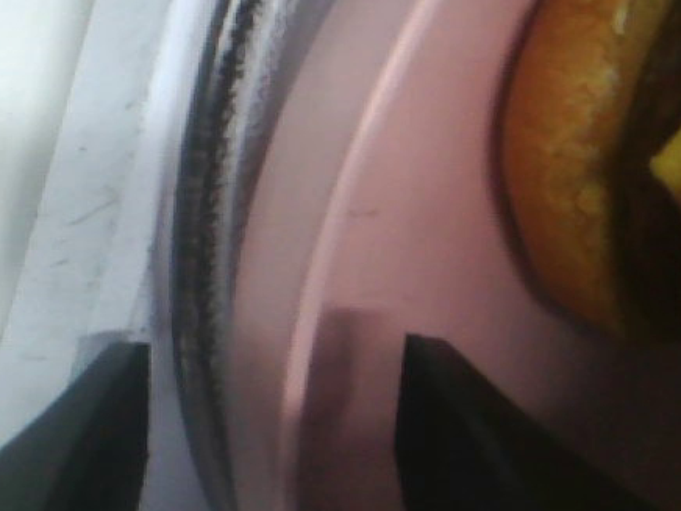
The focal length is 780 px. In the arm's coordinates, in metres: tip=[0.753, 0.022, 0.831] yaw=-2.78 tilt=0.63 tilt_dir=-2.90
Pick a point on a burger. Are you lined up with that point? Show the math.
Burger: pixel (638, 124)
Spot straight below the gripper: (234, 360)
Gap right in the picture ~ 0.072 m
Gap up in the picture ~ 0.033 m
Picture right, in the arm's axes = (cos(yaw), sin(yaw)) = (cos(-2.78), sin(-2.78)) = (-0.935, -0.354)
Picture up, in the arm's axes = (-sin(yaw), cos(yaw)) = (0.354, -0.935)
Move = gap right * picture right + gap up * picture up = 0.072 * (-0.935, -0.354) + 0.033 * (0.354, -0.935) = (-0.056, -0.056) m
Goal = tip + move = (0.753, 0.022) + (-0.056, -0.056) = (0.697, -0.034) m
Distance to move = sqrt((-0.056)**2 + (-0.056)**2) = 0.079 m
Lined up (within 0.02 m)? 0.079 >= 0.02, so no
